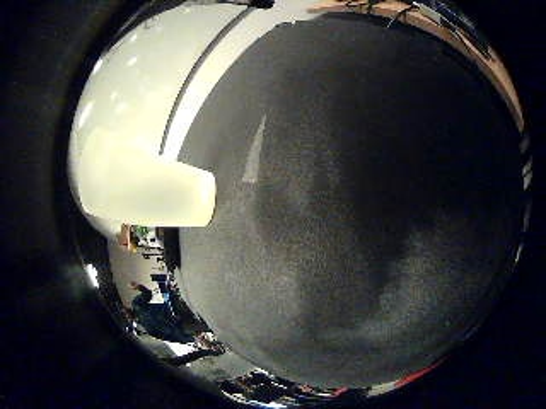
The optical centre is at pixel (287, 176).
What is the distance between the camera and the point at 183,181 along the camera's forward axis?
0.325ft

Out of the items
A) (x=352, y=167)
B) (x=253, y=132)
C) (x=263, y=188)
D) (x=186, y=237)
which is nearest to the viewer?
(x=352, y=167)

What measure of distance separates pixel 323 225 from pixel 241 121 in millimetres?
145

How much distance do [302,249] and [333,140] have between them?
63mm

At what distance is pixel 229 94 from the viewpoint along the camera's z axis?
22.1 centimetres

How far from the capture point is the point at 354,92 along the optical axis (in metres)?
0.068

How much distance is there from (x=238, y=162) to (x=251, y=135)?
3.0cm

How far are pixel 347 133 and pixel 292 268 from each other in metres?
0.083

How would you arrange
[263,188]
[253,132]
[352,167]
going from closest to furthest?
[352,167] < [263,188] < [253,132]

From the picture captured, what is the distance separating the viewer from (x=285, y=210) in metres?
0.077

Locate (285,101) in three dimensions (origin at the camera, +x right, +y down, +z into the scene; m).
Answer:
(-0.011, -0.066, 0.102)

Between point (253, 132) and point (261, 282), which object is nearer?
point (261, 282)

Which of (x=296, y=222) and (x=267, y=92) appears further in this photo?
(x=267, y=92)

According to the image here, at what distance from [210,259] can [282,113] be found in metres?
0.185

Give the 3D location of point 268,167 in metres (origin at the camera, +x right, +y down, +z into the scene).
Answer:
(-0.022, -0.007, 0.093)

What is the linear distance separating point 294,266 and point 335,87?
0.390 ft

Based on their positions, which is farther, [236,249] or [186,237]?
[186,237]

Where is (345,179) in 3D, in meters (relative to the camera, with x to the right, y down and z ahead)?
(0.023, 0.001, 0.061)

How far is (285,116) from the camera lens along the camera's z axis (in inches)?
3.81

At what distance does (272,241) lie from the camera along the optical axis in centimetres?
7.7

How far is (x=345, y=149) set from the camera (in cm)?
6.4

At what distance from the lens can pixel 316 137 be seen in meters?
0.077

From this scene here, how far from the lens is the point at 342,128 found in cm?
6.8
